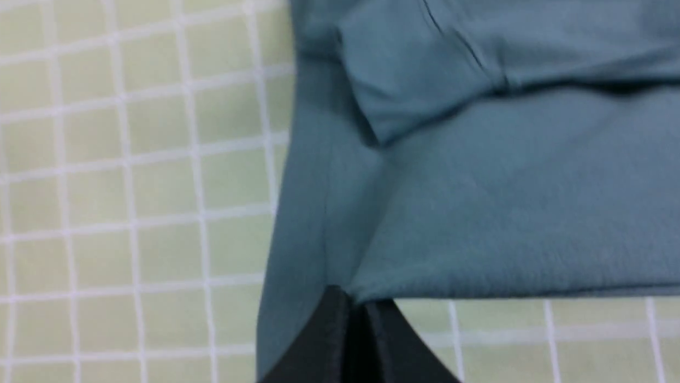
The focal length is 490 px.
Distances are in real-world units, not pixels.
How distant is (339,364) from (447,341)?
0.656ft

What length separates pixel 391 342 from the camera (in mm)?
87

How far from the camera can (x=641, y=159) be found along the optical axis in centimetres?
24.0

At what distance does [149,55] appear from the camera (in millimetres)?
314

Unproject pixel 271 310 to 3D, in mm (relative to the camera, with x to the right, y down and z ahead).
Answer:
(-39, 69, 285)

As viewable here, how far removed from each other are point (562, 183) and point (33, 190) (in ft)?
1.066

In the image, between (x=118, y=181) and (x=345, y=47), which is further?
(x=118, y=181)

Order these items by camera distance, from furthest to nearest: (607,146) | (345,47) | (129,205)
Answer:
(129,205) > (345,47) > (607,146)

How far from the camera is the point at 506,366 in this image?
0.257 meters

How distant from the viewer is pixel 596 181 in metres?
0.240

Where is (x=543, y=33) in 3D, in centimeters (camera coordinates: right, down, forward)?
(10.4, -8.1, 25.5)

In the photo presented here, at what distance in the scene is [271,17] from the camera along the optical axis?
29.6cm

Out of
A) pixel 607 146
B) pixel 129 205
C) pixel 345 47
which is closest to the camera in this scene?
pixel 607 146

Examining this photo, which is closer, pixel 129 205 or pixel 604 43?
pixel 604 43

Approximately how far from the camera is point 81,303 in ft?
1.042

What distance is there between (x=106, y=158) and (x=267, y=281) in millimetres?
134

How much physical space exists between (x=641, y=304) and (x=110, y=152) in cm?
31.6

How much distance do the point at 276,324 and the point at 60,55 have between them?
22.7 cm

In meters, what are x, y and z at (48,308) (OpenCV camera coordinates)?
(-0.189, 0.076, 0.323)

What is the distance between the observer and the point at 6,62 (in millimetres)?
340

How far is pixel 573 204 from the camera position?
0.239 m

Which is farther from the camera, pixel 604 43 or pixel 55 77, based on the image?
pixel 55 77

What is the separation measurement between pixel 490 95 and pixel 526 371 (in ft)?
0.478
